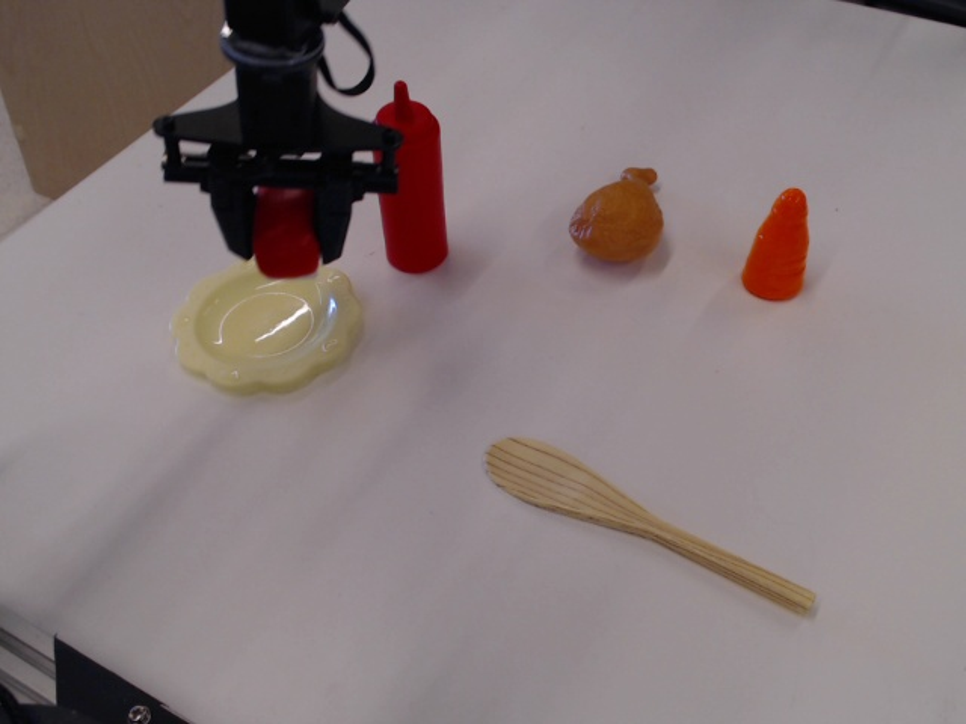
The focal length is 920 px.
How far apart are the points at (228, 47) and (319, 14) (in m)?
0.038
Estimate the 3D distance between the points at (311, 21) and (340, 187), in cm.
7.3
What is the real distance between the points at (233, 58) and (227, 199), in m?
0.071
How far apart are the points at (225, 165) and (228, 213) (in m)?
0.022
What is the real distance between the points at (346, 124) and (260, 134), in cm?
4.0
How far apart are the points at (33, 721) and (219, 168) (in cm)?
23.2
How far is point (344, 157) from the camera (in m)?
0.403
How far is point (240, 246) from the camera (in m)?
0.424
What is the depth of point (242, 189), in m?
0.400
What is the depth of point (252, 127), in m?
0.376
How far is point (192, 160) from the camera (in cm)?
40.1
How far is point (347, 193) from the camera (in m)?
0.401
